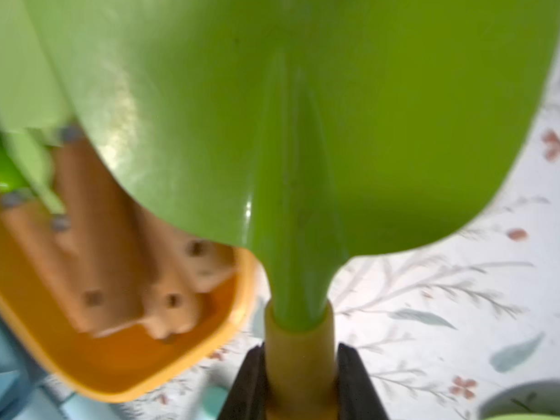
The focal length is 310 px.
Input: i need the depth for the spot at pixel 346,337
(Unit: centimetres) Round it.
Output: 19
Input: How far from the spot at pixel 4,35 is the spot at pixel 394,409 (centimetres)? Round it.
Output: 29
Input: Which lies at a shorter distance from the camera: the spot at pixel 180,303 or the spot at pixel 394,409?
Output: spot at pixel 180,303
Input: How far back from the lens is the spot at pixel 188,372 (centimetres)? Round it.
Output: 26
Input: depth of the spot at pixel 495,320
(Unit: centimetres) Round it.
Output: 16
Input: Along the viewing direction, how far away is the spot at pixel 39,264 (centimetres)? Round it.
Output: 19
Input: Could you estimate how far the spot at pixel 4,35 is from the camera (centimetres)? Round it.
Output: 15
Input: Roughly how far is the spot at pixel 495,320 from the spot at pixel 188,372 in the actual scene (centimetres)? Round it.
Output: 22
